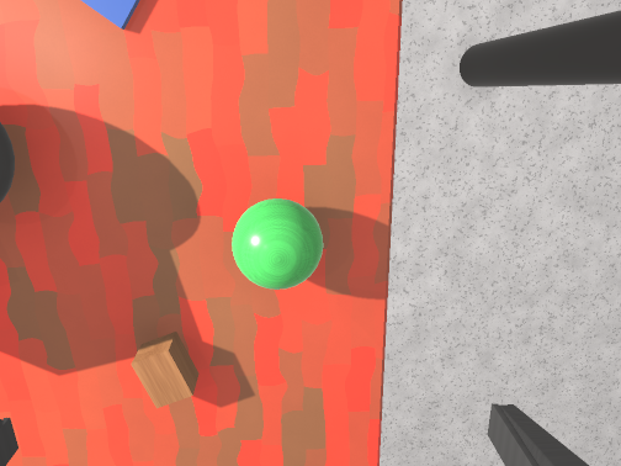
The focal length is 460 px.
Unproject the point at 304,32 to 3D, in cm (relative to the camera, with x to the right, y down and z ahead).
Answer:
(-0.3, -9.6, 22.5)

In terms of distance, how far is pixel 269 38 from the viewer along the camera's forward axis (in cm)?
22.4

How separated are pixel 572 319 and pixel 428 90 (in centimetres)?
72.6

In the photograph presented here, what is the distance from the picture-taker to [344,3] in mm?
222

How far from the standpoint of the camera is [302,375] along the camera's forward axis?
0.280m

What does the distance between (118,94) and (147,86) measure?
1.5 centimetres

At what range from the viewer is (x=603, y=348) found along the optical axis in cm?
129.2

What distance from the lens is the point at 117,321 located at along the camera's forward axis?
26.1 centimetres

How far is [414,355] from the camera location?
4.131 feet

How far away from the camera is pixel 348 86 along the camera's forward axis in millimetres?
233

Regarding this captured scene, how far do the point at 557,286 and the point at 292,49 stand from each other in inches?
47.74

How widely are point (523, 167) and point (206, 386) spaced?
3.447 ft

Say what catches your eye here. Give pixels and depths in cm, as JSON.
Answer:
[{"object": "block", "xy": [165, 370], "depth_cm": 24.9}, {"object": "ball", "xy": [277, 243], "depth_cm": 20.8}]

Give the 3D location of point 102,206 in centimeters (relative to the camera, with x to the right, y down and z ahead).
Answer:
(-11.1, -1.4, 24.1)

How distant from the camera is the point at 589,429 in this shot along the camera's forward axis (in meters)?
1.371
